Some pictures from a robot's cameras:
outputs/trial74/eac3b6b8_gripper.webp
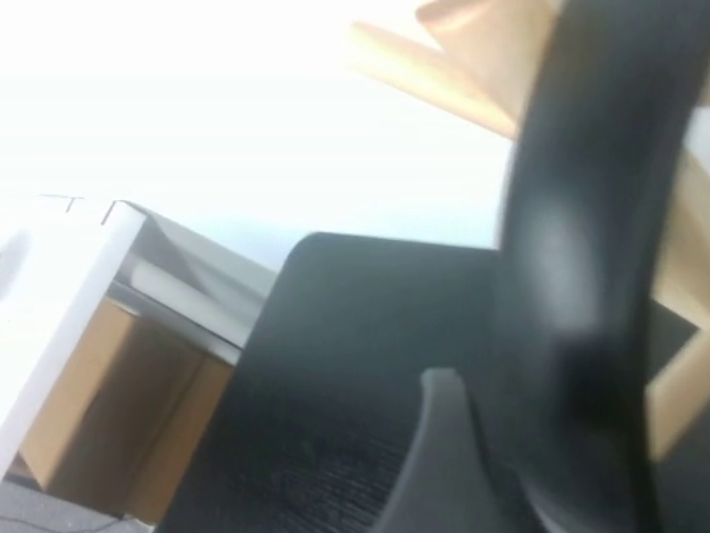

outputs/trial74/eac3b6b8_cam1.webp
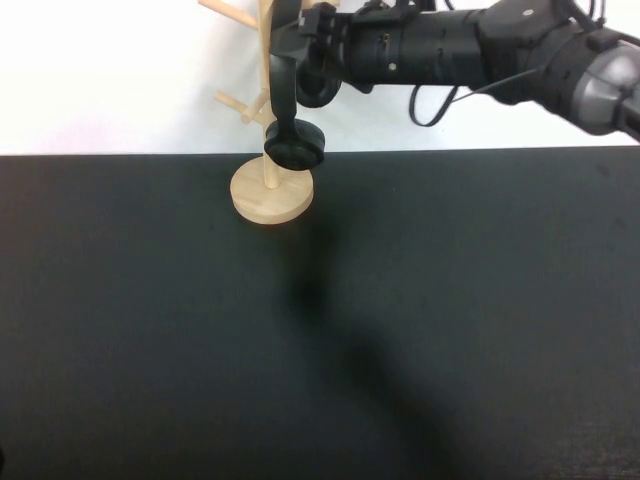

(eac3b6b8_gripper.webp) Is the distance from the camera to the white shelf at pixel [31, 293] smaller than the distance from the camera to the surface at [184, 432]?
Yep.
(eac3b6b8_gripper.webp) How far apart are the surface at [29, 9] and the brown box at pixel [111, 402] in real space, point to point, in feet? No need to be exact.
Approx. 4 feet.
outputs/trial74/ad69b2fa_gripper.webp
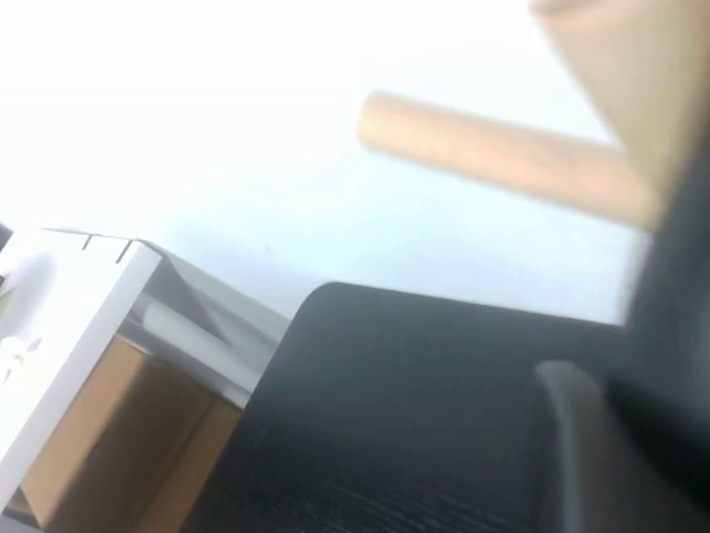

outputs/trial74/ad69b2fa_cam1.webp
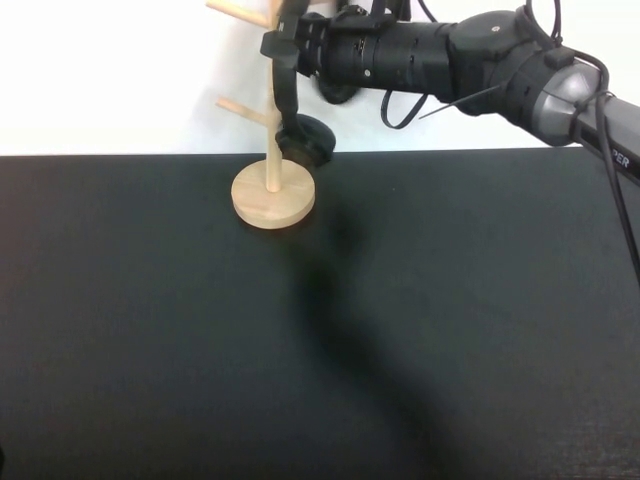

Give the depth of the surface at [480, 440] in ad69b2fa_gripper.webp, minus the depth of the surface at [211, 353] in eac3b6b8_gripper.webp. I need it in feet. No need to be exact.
-5 feet.
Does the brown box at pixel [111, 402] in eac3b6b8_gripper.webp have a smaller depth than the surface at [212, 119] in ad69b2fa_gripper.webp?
Nope.
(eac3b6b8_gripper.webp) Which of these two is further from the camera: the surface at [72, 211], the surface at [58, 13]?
The surface at [72, 211].
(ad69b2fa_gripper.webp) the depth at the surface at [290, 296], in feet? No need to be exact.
Approx. 3 feet.
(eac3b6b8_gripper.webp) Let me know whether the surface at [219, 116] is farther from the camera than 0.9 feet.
Yep.
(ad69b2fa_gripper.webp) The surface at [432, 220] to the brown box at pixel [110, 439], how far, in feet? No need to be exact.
Approx. 5 feet.
